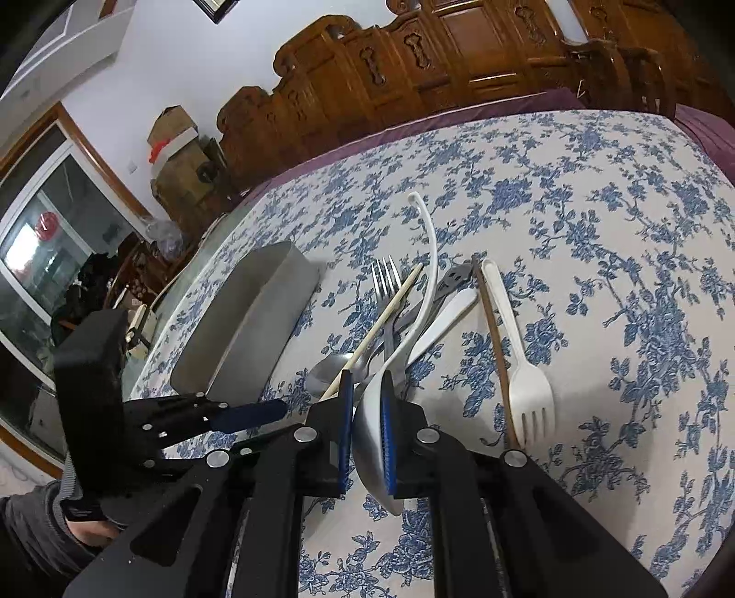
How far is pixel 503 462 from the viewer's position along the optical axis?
63 millimetres

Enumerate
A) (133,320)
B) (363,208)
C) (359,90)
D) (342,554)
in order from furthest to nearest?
(359,90)
(133,320)
(363,208)
(342,554)

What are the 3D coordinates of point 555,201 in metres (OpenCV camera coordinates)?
(0.187, -0.107, 0.219)

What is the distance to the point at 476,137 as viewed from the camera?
0.376m

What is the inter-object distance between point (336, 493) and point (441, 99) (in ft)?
4.086

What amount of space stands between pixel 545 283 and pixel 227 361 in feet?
0.889

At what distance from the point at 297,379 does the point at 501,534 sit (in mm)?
223

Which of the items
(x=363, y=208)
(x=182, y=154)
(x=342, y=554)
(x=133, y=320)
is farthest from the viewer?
(x=182, y=154)

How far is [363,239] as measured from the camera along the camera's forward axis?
336 mm

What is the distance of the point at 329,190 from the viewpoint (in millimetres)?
514

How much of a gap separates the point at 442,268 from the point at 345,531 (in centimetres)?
22.1

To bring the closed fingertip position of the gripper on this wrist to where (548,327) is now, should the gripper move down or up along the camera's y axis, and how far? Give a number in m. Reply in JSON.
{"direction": "up", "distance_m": 0.025}

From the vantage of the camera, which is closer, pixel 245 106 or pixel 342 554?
pixel 342 554

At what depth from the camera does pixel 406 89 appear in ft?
2.972

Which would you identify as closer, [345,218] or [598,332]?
[598,332]

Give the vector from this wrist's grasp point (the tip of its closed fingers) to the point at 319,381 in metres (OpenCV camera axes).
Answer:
(-0.039, 0.023, 0.099)

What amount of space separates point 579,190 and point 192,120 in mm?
2450

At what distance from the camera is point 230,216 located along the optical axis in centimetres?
90.7

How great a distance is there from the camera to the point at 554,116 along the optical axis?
318mm

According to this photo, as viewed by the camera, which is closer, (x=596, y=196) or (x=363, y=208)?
(x=596, y=196)

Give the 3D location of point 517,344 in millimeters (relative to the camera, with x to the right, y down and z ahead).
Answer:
(98, 22, 165)

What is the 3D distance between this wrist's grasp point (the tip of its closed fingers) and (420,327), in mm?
82

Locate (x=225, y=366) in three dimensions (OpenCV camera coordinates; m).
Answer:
(-0.125, 0.050, 0.228)

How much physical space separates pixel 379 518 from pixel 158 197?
7.924 feet

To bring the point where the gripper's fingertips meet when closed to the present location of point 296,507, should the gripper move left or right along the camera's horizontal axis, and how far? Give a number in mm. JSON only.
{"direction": "left", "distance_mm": 17}

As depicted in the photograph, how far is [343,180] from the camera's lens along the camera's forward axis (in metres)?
0.511

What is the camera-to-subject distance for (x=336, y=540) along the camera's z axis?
140 mm
